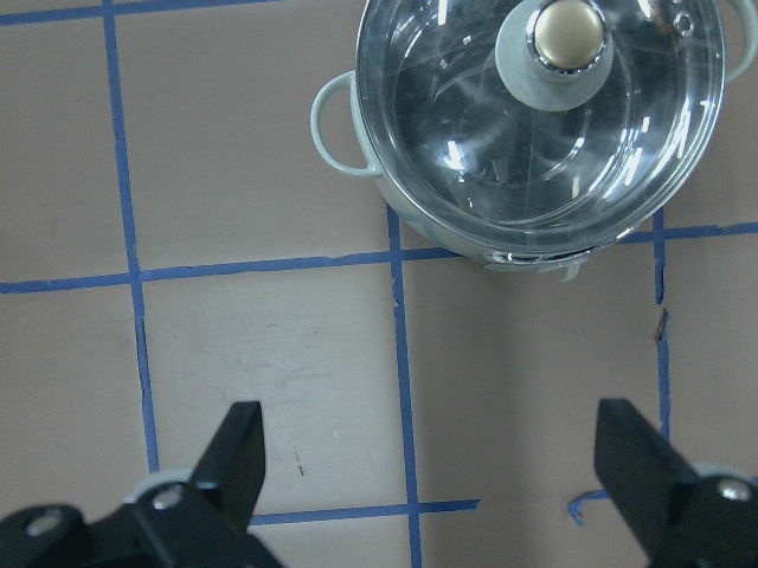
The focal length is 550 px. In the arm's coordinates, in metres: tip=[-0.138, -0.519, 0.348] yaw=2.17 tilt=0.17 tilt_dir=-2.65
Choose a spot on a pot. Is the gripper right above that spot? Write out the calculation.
Pot: pixel (527, 129)
Going straight down, the gripper lands at: (403, 309)
Offset right in the image ≈ 0.101 m
Offset up in the image ≈ 0.150 m
Image right, in the arm's axes = (cos(yaw), sin(yaw)) = (cos(2.17), sin(2.17)) = (-0.564, 0.826)
Image up, in the arm's axes = (-sin(yaw), cos(yaw)) = (-0.826, -0.564)
Move = offset right · image right + offset up · image up = 0.101 · (-0.564, 0.826) + 0.150 · (-0.826, -0.564) = (-0.181, -0.001) m
Goal = tip + move = (-0.138, -0.519) + (-0.181, -0.001) = (-0.319, -0.520) m
Distance to move = √((-0.181)² + (-0.001)²) = 0.181 m
Lined up (within 0.02 m)? 0.181 ≥ 0.02, so no
